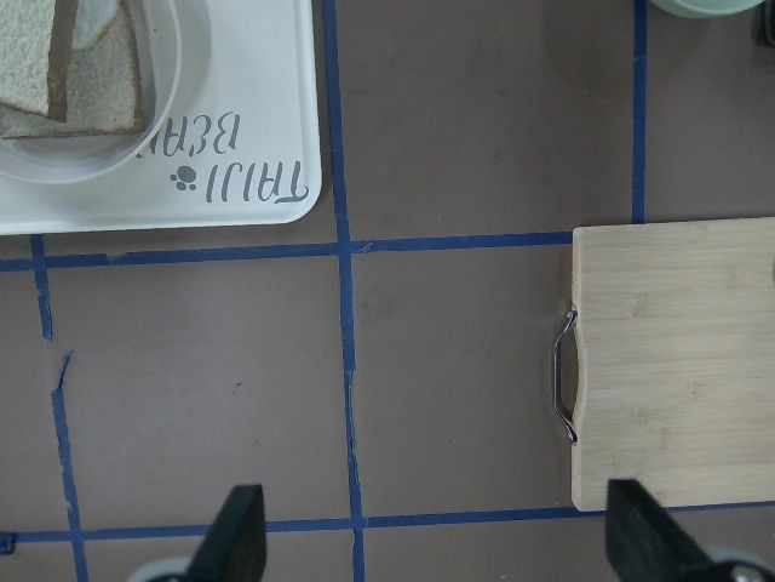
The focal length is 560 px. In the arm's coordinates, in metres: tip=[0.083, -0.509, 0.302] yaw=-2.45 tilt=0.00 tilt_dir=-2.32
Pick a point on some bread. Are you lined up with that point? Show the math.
Bread: pixel (36, 27)
Where the gripper would land: (404, 327)
Gap right in the image ≈ -0.247 m
Gap up in the image ≈ 0.221 m
Image right, in the arm's axes = (cos(yaw), sin(yaw)) = (cos(-2.45), sin(-2.45)) = (-0.770, -0.638)
Image up, in the arm's axes = (-sin(yaw), cos(yaw)) = (0.638, -0.770)
Move = gap right × image right + gap up × image up = -0.247 × (-0.770, -0.638) + 0.221 × (0.638, -0.770) = (0.331, -0.013) m
Target = tip + move = (0.083, -0.509) + (0.331, -0.013) = (0.414, -0.522) m
Length of the move = √(0.331² + (-0.013)²) = 0.331 m
Lined up (within 0.02 m)? 0.331 ≥ 0.02, so no
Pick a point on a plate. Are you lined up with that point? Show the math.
Plate: pixel (55, 160)
Where the gripper would land: (404, 327)
Gap right in the image ≈ -0.273 m
Gap up in the image ≈ 0.139 m
Image right, in the arm's axes = (cos(yaw), sin(yaw)) = (cos(-2.45), sin(-2.45)) = (-0.770, -0.638)
Image up, in the arm's axes = (-sin(yaw), cos(yaw)) = (0.638, -0.770)
Move = gap right × image right + gap up × image up = -0.273 × (-0.770, -0.638) + 0.139 × (0.638, -0.770) = (0.299, 0.067) m
Target = tip + move = (0.083, -0.509) + (0.299, 0.067) = (0.382, -0.442) m
Length of the move = √(0.299² + 0.067²) = 0.306 m
Lined up (within 0.02 m)? 0.306 ≥ 0.02, so no
